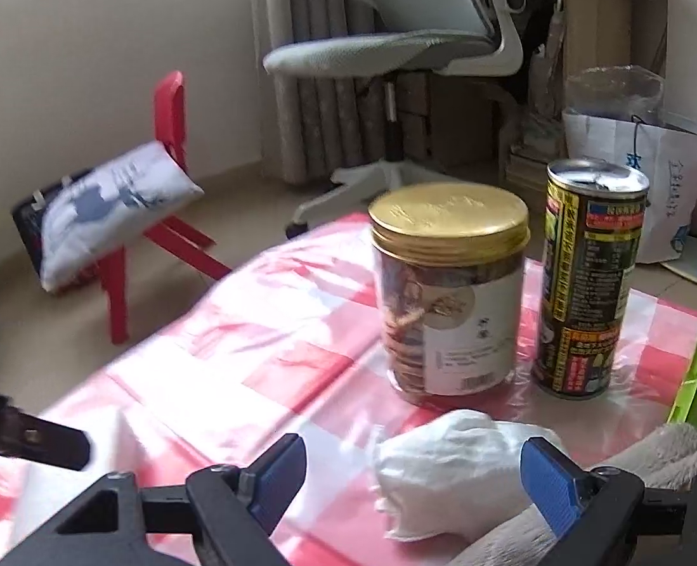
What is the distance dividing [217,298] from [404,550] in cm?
27.5

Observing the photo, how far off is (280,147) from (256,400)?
4.429ft

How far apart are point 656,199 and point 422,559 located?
0.966 meters

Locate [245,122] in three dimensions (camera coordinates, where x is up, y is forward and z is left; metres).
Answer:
(0.560, 1.564, 0.366)

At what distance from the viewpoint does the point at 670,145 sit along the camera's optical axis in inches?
30.96

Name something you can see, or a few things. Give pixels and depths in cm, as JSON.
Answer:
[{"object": "gold lid", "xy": [449, 211], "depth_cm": 22.8}, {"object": "crumpled cloth", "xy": [459, 478], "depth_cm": 16.5}, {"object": "grey office chair", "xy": [408, 41], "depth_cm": 84.4}, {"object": "tall black-and-yellow can", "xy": [589, 282], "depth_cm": 21.0}]

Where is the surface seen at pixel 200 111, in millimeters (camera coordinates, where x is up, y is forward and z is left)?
(581, 1477, 507)

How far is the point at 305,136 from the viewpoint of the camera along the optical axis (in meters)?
1.479

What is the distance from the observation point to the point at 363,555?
0.586 feet

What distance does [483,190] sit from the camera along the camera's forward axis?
0.245 meters

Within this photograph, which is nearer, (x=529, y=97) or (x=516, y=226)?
(x=516, y=226)

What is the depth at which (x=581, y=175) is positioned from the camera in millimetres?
204

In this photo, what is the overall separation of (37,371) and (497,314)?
1.059m

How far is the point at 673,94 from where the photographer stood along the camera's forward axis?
956 millimetres

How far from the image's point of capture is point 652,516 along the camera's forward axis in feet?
0.217

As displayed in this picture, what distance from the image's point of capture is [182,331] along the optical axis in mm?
359

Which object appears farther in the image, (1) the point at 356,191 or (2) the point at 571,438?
(1) the point at 356,191

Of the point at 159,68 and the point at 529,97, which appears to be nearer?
the point at 529,97
